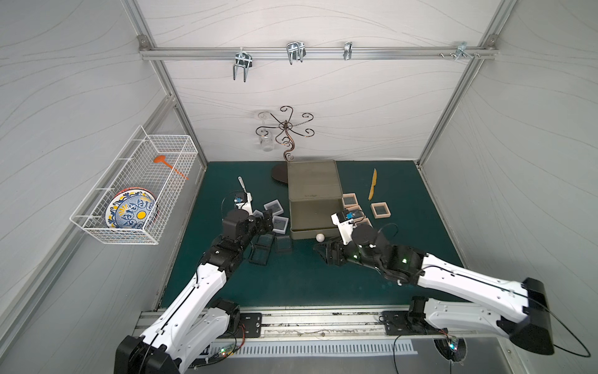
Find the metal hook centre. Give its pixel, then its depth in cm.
(295, 50), 78.1 cm
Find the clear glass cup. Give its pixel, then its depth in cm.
(267, 145), 105.5 cm
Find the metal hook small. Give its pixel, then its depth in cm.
(347, 54), 79.5 cm
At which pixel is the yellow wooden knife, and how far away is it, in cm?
(374, 174), 119.3 cm
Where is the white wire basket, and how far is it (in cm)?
(137, 200), 63.6 cm
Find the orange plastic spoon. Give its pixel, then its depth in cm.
(160, 159), 80.5 cm
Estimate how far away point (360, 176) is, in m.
1.174
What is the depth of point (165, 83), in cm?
89.4
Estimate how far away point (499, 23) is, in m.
0.756
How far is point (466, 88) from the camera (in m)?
0.927
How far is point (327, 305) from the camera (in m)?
0.802
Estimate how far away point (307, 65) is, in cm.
87.5
